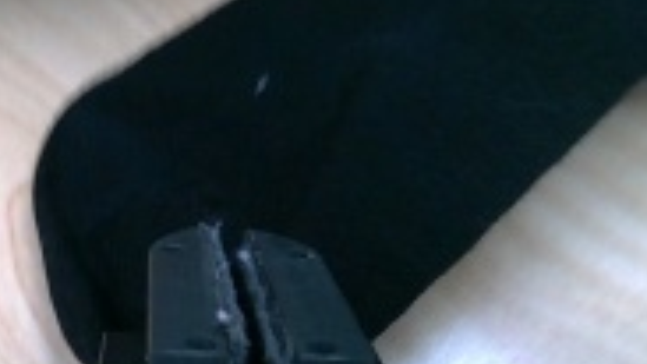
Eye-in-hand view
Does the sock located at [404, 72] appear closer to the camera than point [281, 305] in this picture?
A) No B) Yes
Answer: A
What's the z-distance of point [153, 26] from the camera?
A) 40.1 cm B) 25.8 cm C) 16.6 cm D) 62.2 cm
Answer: C
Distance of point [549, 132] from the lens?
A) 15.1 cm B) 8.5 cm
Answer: A
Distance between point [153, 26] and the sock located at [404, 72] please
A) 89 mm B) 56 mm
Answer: B
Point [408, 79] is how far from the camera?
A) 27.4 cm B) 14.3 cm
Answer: B
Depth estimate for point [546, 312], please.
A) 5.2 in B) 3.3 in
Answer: A
